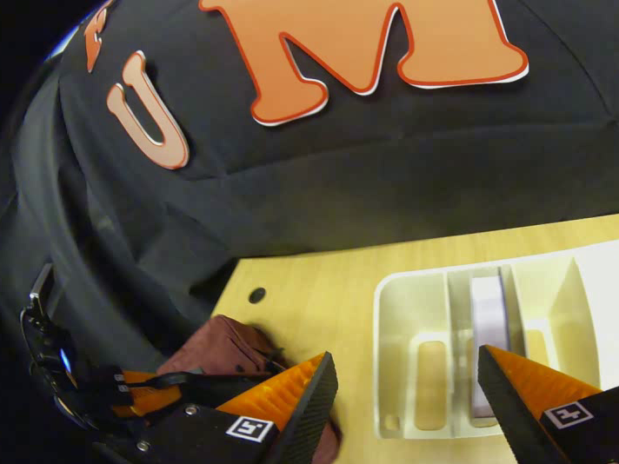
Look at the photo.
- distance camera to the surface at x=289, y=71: 28 cm
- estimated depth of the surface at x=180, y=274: 70 cm
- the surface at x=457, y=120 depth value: 27 cm
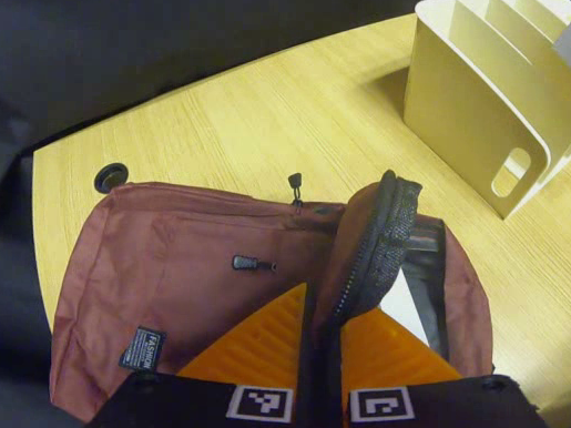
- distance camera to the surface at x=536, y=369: 28 cm
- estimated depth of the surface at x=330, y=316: 13 cm
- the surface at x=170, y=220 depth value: 30 cm
